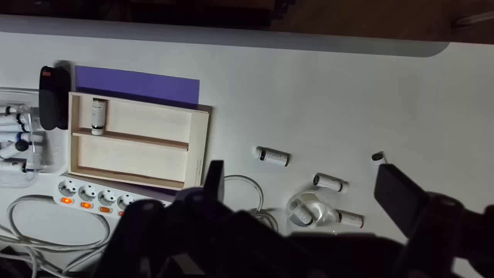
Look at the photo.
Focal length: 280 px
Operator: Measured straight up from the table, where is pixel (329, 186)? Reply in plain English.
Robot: Measured up from the table, pixel (329, 186) is at 18 mm.
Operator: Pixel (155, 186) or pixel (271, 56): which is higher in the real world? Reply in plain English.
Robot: The one that's higher is pixel (155, 186).
